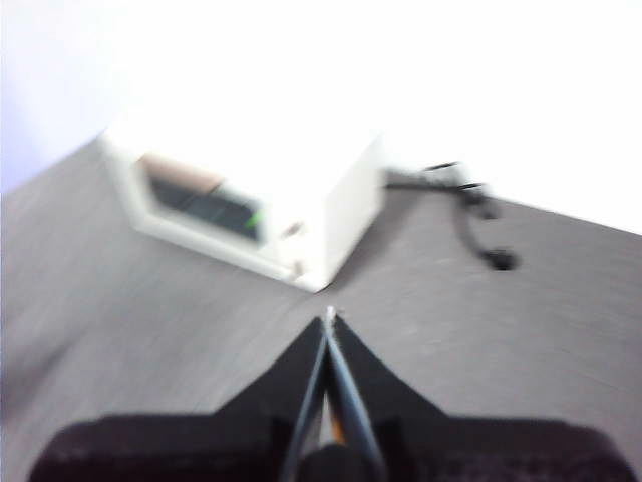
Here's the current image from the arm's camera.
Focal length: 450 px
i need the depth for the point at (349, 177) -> Approx. 600 mm.
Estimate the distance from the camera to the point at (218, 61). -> Approx. 929 mm.
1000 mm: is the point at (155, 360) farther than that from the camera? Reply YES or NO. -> NO.
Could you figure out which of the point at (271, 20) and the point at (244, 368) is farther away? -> The point at (271, 20).
